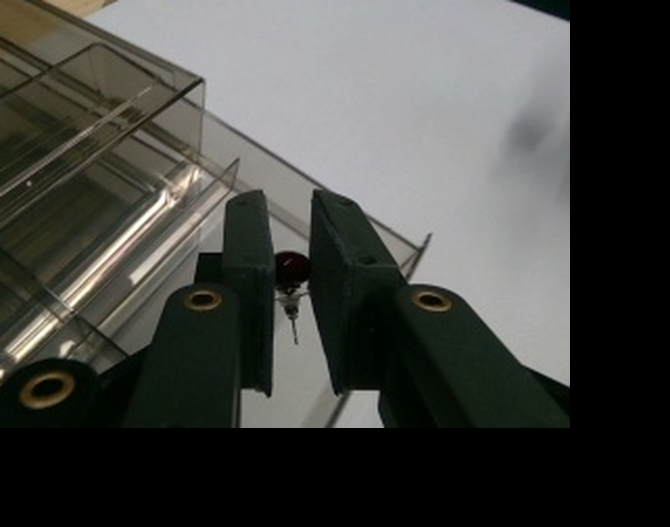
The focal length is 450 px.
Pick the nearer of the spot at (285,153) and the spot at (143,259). spot at (143,259)
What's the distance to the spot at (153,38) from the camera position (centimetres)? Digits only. 34.0
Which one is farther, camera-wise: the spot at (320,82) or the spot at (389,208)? spot at (320,82)
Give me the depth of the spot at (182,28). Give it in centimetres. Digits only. 35.3
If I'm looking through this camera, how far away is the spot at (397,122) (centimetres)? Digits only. 32.4
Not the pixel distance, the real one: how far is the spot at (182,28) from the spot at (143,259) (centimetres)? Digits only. 23.8
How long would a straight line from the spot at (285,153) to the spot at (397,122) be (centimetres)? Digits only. 9.1
